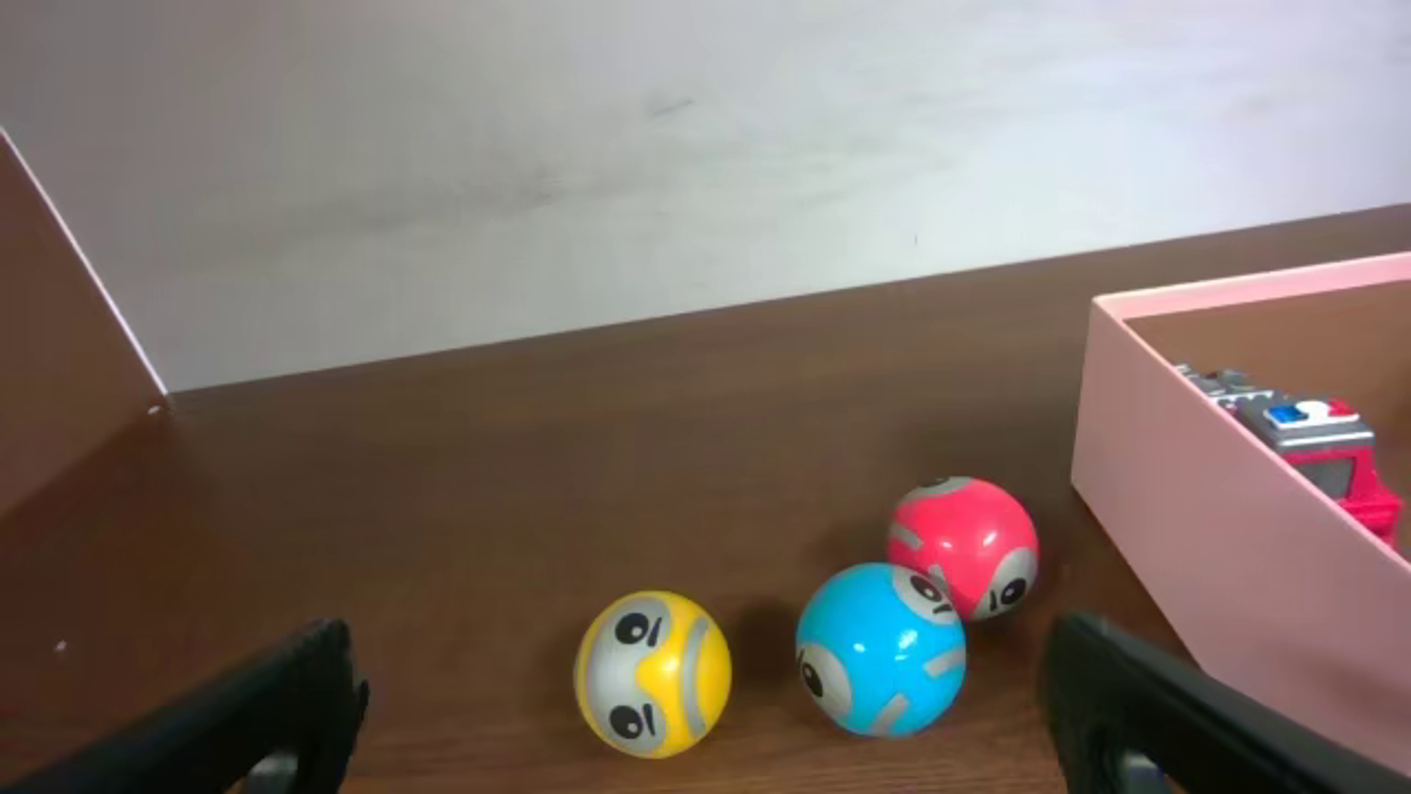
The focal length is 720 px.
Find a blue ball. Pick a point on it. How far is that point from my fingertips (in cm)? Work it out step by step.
Where the fingertips would meet: pixel (700, 652), depth: about 9.5 cm
Blue ball: pixel (878, 640), depth: about 23.3 cm
Ahead = object depth - fingertip depth = 23.3 - 9.5 = 13.8 cm
Right of the fingertips: about 5.7 cm
Down from the fingertips: about 4.5 cm
Total distance = sqrt(ahead^2 + right^2 + down^2) = sqrt(13.8^2 + 5.7^2 + 4.5^2) = 15.6 cm
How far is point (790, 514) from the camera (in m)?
0.375
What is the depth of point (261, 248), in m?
0.614
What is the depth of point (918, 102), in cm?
54.6
